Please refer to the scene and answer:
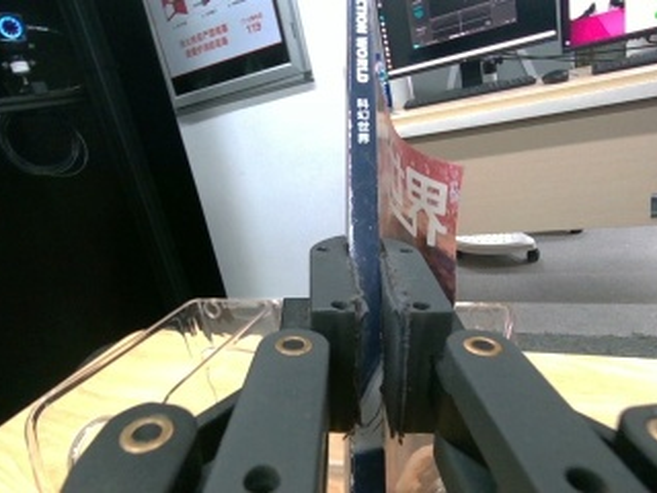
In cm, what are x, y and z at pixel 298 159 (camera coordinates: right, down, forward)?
(-11.0, -32.3, 164.9)

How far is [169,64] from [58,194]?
0.658 meters

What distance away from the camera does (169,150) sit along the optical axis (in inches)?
64.56

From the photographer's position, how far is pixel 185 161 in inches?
65.75

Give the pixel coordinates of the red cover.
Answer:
(421, 220)

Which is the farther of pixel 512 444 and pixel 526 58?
pixel 526 58

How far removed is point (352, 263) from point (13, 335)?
1.585m

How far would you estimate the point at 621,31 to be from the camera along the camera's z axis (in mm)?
1453

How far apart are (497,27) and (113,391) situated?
1.757 metres

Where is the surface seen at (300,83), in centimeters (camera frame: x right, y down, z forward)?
(-9.6, -56.4, 153.6)

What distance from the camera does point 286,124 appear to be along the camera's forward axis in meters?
1.617

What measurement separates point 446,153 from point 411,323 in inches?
56.42

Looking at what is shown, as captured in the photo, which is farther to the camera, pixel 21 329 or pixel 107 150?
pixel 107 150

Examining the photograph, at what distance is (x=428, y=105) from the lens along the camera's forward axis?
1.589 meters

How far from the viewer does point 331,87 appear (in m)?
1.501

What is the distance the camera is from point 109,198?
62.87 inches

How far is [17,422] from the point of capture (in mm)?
500

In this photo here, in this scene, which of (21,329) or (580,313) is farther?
(580,313)
